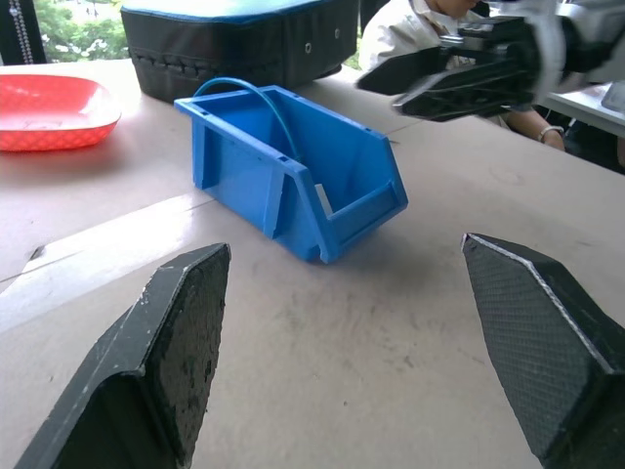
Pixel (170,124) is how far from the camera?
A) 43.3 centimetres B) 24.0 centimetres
A
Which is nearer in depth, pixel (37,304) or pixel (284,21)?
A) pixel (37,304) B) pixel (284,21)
A
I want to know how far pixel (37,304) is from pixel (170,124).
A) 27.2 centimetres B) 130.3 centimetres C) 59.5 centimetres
A
